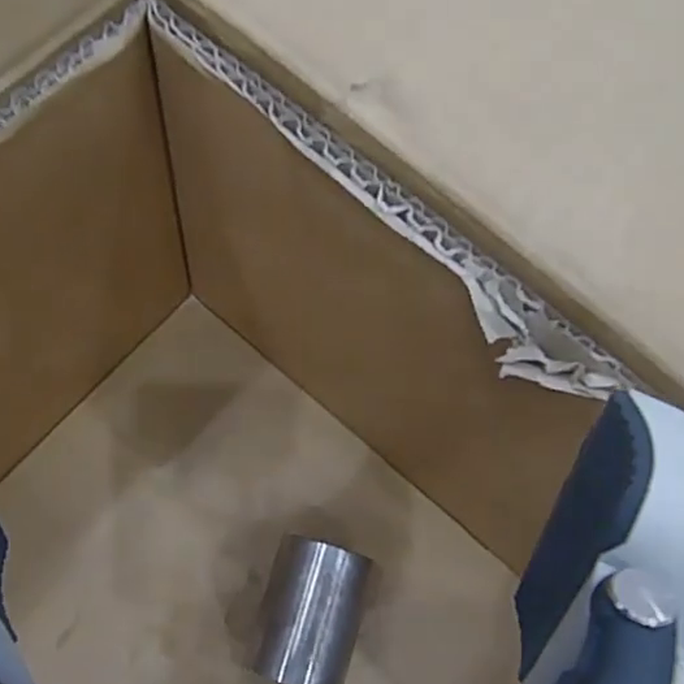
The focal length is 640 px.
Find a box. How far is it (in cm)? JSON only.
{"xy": [559, 74], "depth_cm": 13.6}
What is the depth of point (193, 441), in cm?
26.5
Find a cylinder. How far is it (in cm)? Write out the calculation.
Location: (312, 610)
Edge pixels: (264, 604), (359, 628)
Span in the image = √((359 − 264)² + (628 − 604)²) = 98 px
True span ≈ 3.5 cm
Depth = focal length × true span ÷ span in the image = 640 × 3.5 ÷ 98 = 22.9 cm
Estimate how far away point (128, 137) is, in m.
0.165
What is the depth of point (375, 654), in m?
0.251
